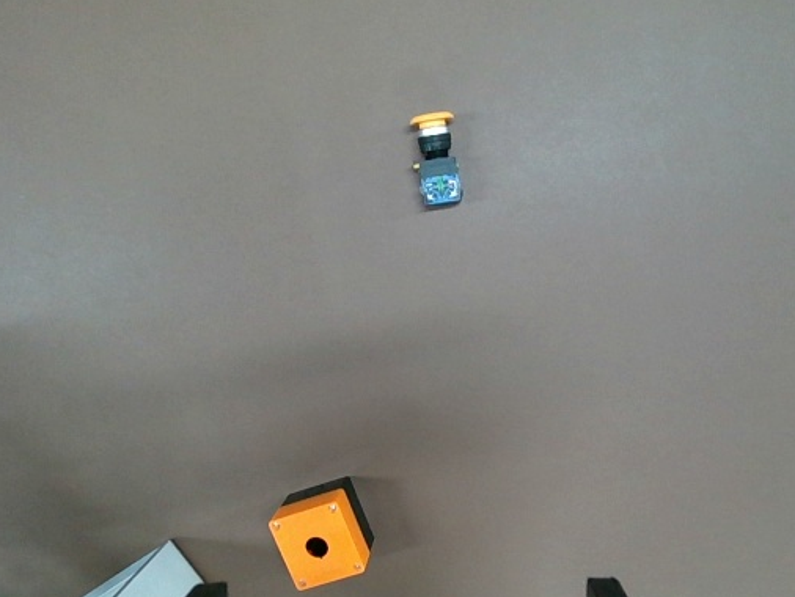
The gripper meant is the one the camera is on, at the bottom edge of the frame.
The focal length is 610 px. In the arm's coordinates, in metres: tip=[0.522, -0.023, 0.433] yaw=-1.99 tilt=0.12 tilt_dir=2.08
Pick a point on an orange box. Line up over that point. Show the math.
Orange box: at (321, 528)
Where the gripper would land: (464, 338)
Offset right in the picture ≈ -0.132 m
Offset up in the picture ≈ -0.170 m
Picture right, in the arm's axes = (cos(yaw), sin(yaw)) = (cos(-1.99), sin(-1.99)) = (-0.407, -0.913)
Picture up, in the arm's axes = (-sin(yaw), cos(yaw)) = (0.913, -0.407)
Move = offset right · picture right + offset up · picture up = -0.132 · (-0.407, -0.913) + (-0.170) · (0.913, -0.407) = (-0.101, 0.190) m
New position = tip + move = (0.522, -0.023) + (-0.101, 0.190) = (0.421, 0.167) m
Distance to move = √((-0.101)² + 0.190²) = 0.215 m
Already lined up (within 0.02 m)? 0.215 ≥ 0.02, so no
